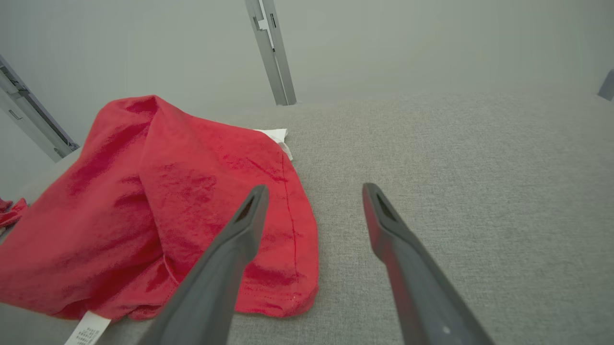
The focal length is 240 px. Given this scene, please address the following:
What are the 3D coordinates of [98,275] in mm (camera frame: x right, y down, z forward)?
(-155, 77, 168)

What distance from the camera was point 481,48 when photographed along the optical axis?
0.644m

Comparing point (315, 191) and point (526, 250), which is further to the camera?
point (315, 191)

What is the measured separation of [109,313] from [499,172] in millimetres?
369

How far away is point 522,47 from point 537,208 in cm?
69.9

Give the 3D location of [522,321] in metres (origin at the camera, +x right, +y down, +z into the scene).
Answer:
(0.137, 0.095, 0.143)

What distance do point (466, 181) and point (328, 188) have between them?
0.446ft

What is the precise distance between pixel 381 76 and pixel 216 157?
66.4 cm

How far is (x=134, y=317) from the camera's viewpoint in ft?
0.604

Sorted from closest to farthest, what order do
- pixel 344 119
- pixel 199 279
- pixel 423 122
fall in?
pixel 199 279, pixel 423 122, pixel 344 119

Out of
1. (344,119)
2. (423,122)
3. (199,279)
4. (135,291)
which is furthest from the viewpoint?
(344,119)

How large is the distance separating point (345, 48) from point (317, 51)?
8.3 centimetres

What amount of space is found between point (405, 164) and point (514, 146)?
0.399 feet

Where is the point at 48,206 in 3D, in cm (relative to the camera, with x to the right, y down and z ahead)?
(-21.3, 2.8, 18.4)

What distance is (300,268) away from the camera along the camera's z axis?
173 millimetres

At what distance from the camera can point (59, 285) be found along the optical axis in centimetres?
15.8

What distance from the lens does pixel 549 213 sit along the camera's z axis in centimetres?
19.0

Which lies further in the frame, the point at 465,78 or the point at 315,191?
the point at 465,78

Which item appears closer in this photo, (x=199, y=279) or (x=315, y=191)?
(x=199, y=279)

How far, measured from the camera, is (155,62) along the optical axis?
78.9 centimetres

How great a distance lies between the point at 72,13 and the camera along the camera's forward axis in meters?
0.709

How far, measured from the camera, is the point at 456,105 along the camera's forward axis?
0.346 meters

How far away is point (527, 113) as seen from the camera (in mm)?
302
